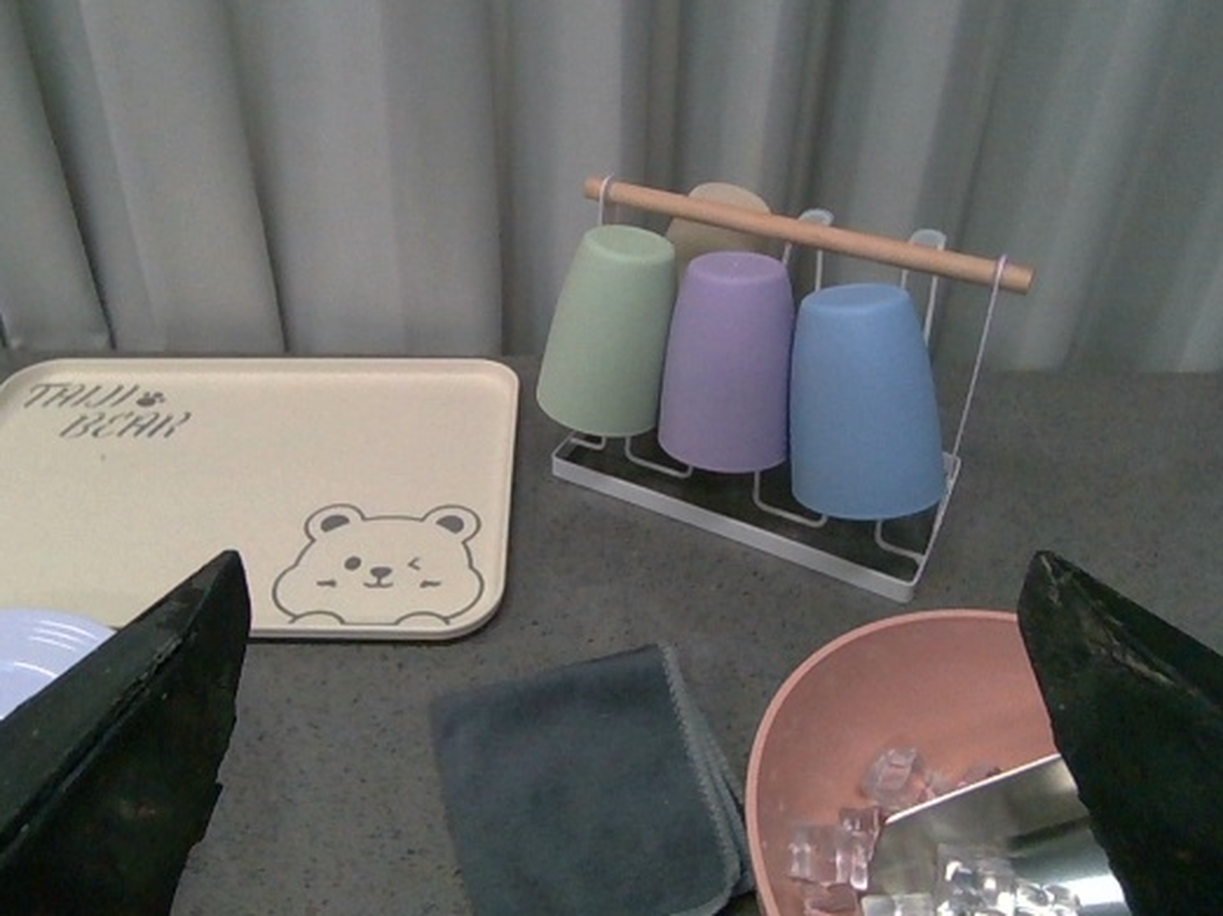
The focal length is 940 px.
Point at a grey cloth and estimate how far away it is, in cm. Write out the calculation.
Position in the image: (589, 776)
Opposite edges: (451, 835), (727, 769)
Size in pixels = √((727 - 451)² + (835 - 769)²) = 284 px
Physical size ≈ 12.2 cm
Distance from the camera = focal length · physical size / size in pixels = 940 · 12.2 / 284 = 40.4 cm
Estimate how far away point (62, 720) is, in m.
0.07
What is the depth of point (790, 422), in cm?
50.1
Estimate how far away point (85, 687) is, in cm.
7.6
